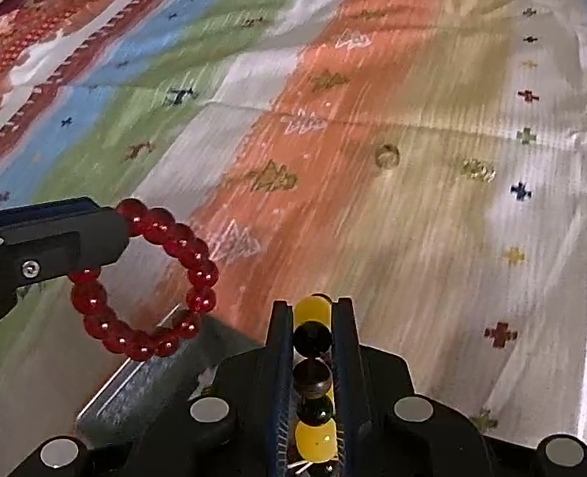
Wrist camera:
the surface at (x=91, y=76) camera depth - 55 cm
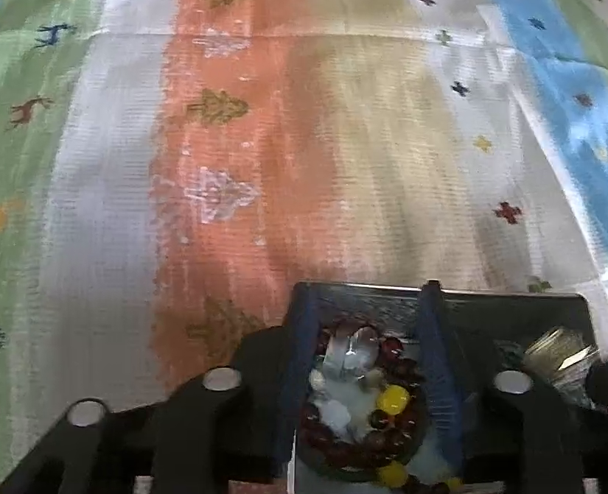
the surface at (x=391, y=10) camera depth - 36 cm
